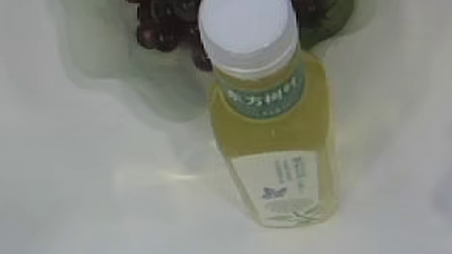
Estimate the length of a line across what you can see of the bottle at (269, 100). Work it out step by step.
Actual size ≈ 5.8 cm
Endpoints: (211, 107), (328, 93)
Size in the image = √((328 - 211)² + (107 - 93)²) = 118 px
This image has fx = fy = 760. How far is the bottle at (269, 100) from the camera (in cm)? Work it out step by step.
Depth = focal length × actual size / size in the image = 760 × 5.8 / 118 = 37.4 cm
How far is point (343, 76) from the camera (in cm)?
52.7
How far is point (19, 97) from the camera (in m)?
0.543
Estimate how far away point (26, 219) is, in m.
0.515
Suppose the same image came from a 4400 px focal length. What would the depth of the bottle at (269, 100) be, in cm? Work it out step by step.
Depth = focal length × actual size / size in the image = 4400 × 5.8 / 118 = 216.3 cm
